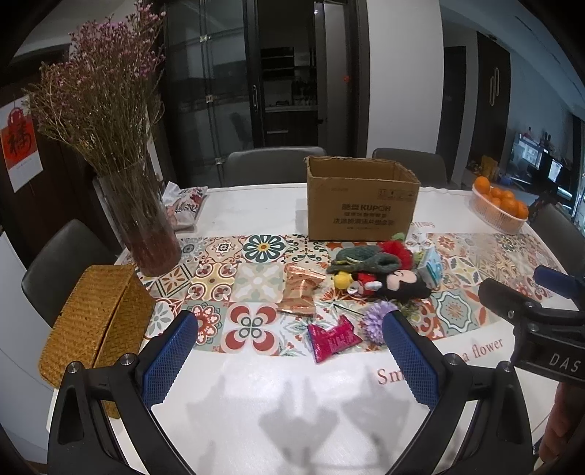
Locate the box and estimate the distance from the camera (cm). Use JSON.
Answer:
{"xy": [361, 200], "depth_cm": 42.4}

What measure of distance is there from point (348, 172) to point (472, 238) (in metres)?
0.412

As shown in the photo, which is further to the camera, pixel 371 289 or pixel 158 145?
pixel 158 145

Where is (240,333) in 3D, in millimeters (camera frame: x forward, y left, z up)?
(334, 78, -135)

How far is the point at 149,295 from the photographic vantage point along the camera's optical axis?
367mm

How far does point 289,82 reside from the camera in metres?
2.558

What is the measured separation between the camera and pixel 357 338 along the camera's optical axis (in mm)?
303

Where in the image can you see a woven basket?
(99, 321)

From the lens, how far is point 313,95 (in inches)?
102.29

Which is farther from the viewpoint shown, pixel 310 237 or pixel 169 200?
pixel 169 200

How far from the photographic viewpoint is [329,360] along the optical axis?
0.293 meters

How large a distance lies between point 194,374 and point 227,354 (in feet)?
0.205

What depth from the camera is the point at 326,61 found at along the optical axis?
120.4 cm

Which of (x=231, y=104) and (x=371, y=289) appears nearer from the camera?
(x=371, y=289)

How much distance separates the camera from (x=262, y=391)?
261 millimetres

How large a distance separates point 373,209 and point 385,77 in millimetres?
1306

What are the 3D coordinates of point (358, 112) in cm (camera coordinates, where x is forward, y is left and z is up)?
(127.1, -46.1, 91.7)

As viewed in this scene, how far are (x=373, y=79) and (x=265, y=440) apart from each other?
170.9 centimetres

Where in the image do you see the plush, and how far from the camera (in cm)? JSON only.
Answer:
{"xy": [392, 282], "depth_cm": 33.8}

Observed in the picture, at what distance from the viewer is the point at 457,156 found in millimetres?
2251
